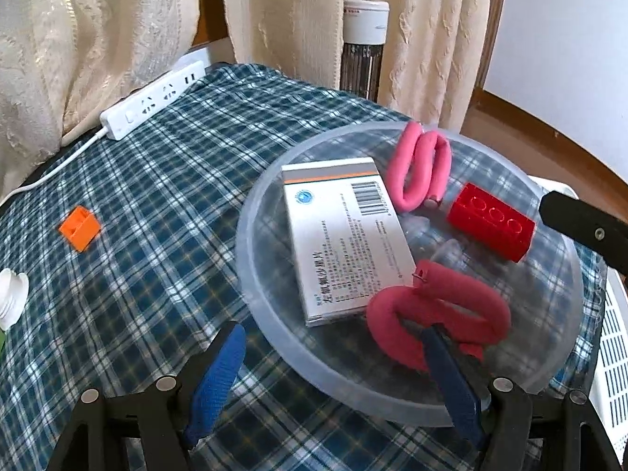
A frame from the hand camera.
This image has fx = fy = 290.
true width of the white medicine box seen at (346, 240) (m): 0.06
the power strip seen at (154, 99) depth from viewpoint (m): 0.32
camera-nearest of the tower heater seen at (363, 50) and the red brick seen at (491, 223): red brick
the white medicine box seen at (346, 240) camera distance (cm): 16
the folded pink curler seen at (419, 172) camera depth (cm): 20
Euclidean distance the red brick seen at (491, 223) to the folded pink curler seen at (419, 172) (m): 0.06
